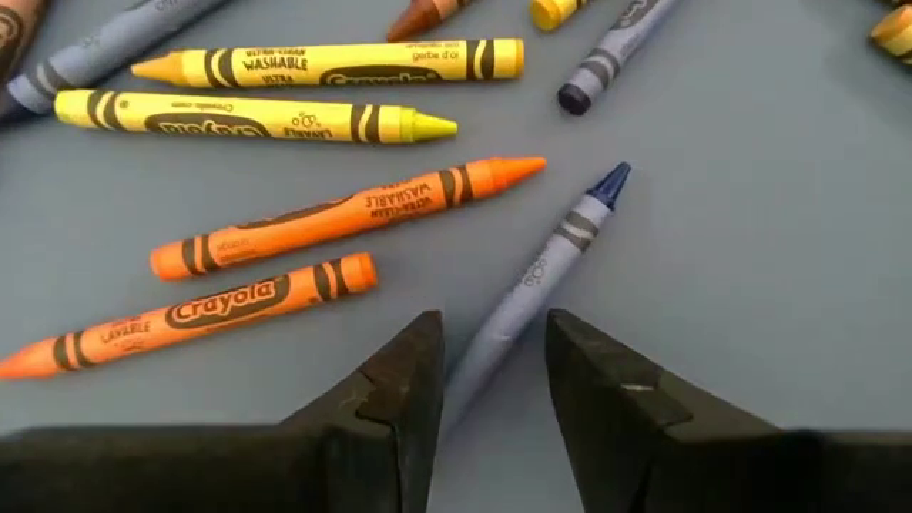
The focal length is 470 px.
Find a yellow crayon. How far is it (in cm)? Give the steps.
Position in the image: (432, 61)
Opposite edges: (134, 72), (523, 58)
Apparent size = √((523 - 134)² + (72 - 58)²) = 389 px
Physical size ≈ 9.1 cm
Distance from the camera = focal length · physical size / apparent size = 470 · 9.1 / 389 = 11.0 cm
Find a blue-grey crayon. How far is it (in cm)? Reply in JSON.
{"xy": [574, 234], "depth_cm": 10.6}
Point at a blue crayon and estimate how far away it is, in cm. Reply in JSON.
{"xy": [147, 23], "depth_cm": 10.9}
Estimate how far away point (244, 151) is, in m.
0.11
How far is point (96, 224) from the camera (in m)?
0.11
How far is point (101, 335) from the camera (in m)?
0.10
